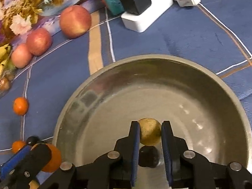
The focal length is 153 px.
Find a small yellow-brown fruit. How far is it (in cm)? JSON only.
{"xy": [150, 131], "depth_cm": 11.9}
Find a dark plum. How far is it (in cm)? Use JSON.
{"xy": [149, 156], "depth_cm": 14.4}
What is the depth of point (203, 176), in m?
0.060
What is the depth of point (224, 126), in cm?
14.9
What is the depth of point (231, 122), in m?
0.141
